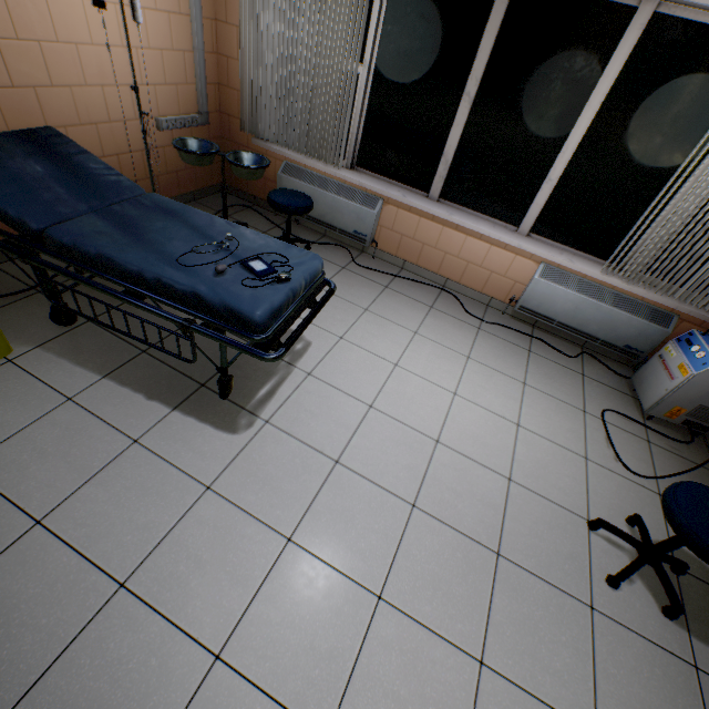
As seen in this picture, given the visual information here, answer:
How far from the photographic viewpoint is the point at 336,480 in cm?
202

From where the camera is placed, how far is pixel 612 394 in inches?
122

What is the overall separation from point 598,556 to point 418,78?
3818 millimetres

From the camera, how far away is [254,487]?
1896 mm

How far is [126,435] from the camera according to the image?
77.1 inches

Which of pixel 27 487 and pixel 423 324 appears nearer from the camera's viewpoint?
pixel 27 487

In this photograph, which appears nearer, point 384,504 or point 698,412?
point 384,504

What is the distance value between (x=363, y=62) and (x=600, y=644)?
172 inches

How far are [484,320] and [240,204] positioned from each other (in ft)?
10.3

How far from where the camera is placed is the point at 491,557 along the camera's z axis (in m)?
1.89

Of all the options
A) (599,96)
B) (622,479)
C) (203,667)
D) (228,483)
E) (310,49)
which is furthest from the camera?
(310,49)

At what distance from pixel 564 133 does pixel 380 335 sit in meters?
2.21

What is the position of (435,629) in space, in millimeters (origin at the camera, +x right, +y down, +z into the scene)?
(369, 1249, 1608)

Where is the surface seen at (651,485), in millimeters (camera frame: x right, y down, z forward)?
(2071, 914, 2469)

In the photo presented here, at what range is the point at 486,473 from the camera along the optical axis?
226 cm

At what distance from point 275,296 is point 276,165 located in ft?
9.48

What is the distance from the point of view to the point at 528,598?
5.85ft

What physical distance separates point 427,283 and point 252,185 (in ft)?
7.87

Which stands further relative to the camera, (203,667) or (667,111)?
(667,111)

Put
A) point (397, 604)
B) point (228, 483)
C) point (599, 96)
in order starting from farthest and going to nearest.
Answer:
point (599, 96)
point (228, 483)
point (397, 604)

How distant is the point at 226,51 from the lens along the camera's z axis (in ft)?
11.5

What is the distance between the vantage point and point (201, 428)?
208 centimetres

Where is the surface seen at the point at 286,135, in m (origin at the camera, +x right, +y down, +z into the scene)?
(-0.70, -2.23, 3.62)
